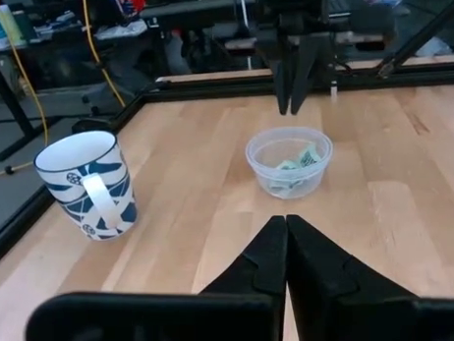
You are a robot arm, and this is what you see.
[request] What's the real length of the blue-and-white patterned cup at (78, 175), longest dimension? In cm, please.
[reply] Approximately 12.4 centimeters.
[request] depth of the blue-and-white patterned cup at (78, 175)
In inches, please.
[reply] Approximately 12.2 inches.
